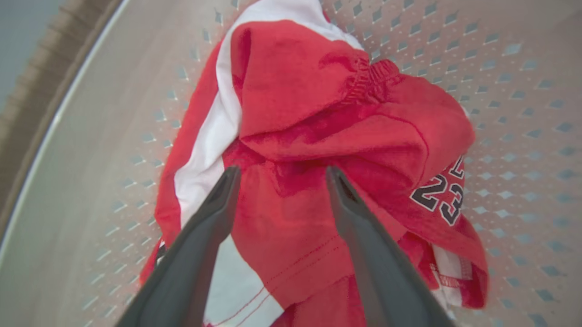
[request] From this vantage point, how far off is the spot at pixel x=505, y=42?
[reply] Around 4.4 inches.
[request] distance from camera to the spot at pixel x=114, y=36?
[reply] Around 3.6 inches.
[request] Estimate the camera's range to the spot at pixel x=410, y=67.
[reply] Around 6.3 inches.
